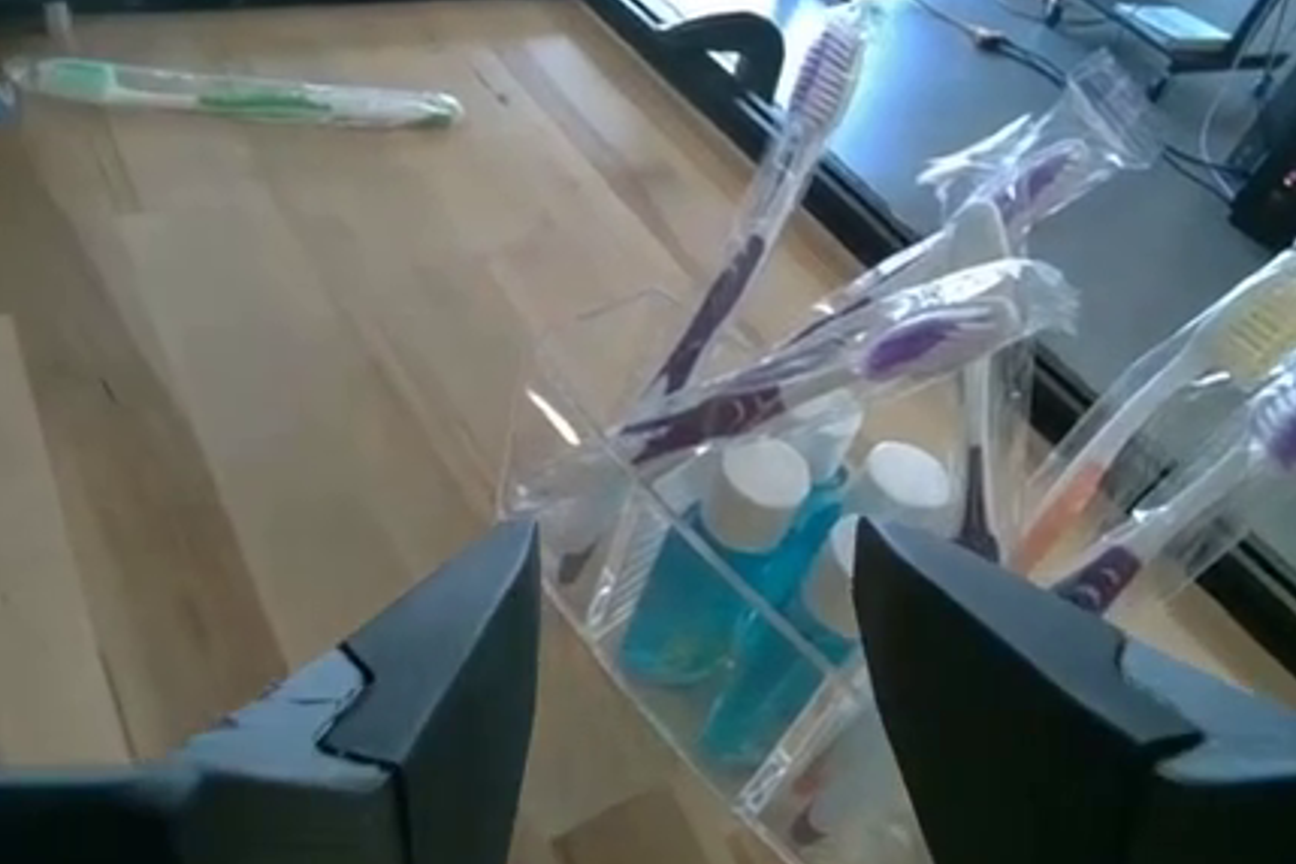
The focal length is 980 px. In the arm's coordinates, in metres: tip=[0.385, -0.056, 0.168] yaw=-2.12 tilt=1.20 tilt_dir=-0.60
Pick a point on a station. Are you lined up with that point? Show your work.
Station: at (759, 599)
Where the gripper would land if lowered vertically: below the image
Error right in the image ≈ 0.040 m
Error up in the image ≈ 0.074 m
Image right, in the arm's axes = (cos(yaw), sin(yaw)) = (cos(-2.12), sin(-2.12)) = (-0.522, -0.853)
Image up, in the arm's axes = (-sin(yaw), cos(yaw)) = (0.853, -0.522)
Move = error right · image right + error up · image up = 0.040 · (-0.522, -0.853) + 0.074 · (0.853, -0.522) = (0.042, -0.073) m
Goal = tip + move = (0.385, -0.056) + (0.042, -0.073) = (0.427, -0.129) m
Length of the move = √(0.042² + (-0.073)²) = 0.084 m
Lined up (within 0.02 m)? 0.084 ≥ 0.02, so no
